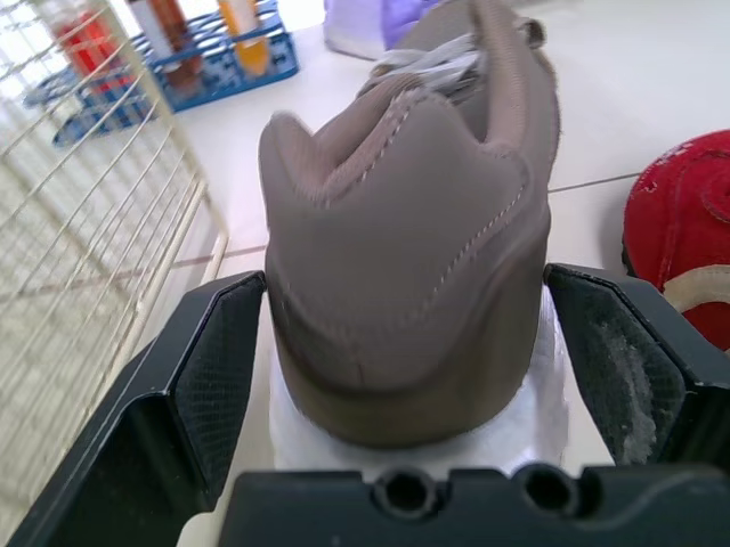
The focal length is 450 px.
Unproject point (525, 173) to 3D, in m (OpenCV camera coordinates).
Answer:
(0.030, -0.019, 0.085)

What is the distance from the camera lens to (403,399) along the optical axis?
89 mm

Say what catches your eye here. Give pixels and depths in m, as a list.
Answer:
- large taupe sneaker (422,194): 0.078 m

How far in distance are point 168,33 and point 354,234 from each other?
1.388 feet

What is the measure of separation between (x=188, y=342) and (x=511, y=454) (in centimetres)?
6.7

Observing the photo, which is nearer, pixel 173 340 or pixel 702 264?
pixel 173 340

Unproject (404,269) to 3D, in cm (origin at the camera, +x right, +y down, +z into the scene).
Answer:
(0.6, -0.1, 7.7)

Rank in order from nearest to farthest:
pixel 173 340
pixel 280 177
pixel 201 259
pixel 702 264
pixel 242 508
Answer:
pixel 242 508
pixel 173 340
pixel 280 177
pixel 702 264
pixel 201 259

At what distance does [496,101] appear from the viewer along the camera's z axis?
9.8cm

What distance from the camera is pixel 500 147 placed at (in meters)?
0.09

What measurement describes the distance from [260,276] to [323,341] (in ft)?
0.09

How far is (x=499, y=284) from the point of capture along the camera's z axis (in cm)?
8.0

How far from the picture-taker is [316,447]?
0.10 meters

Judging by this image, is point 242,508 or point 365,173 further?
point 365,173

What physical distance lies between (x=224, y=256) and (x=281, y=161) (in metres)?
0.16

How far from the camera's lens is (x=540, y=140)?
3.69 inches

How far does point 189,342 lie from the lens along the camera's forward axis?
69 millimetres

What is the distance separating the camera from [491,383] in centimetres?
9.0
